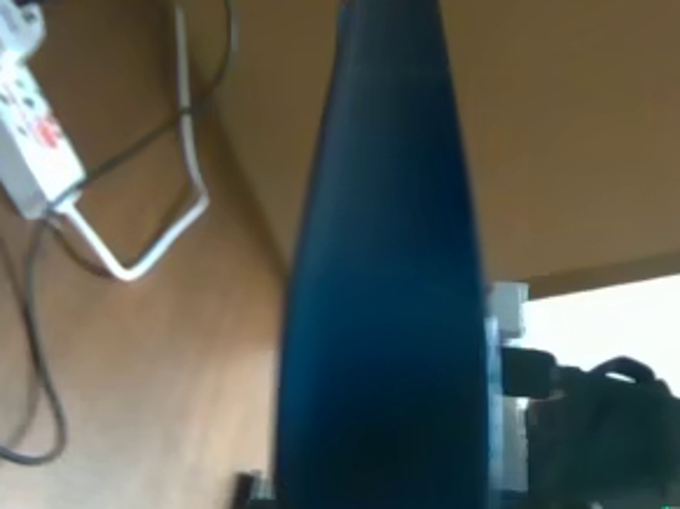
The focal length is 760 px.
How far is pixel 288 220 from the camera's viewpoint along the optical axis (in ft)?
3.326

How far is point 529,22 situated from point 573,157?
0.586 ft

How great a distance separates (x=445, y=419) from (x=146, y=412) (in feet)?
1.930

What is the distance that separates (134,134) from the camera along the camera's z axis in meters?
0.714

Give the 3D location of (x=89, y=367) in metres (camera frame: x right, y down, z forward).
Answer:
(-0.179, 0.082, 0.563)

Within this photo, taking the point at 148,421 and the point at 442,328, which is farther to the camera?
the point at 148,421

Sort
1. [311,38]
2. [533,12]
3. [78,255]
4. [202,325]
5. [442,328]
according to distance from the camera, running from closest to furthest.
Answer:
[442,328] < [78,255] < [202,325] < [533,12] < [311,38]

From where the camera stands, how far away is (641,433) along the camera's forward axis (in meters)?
0.295

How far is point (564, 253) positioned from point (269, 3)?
483 millimetres

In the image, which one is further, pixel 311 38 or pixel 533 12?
pixel 311 38

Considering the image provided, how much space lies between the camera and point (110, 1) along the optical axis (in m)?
0.733

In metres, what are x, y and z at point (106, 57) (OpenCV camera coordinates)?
(-0.208, -0.177, 0.696)

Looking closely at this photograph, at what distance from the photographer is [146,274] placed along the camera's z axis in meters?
0.671

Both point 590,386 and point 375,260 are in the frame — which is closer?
point 375,260

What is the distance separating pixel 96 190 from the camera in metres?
0.629

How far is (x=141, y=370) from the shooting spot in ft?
2.057

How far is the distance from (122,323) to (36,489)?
0.166 m

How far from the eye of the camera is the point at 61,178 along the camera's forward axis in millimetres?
548

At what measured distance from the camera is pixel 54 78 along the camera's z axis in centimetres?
60.9

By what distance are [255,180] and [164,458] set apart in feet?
1.451

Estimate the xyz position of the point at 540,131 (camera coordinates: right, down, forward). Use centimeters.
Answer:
(24.0, -14.6, 88.6)

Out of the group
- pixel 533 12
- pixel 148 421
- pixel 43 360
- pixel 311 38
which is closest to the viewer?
pixel 43 360

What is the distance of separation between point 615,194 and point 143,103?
562mm
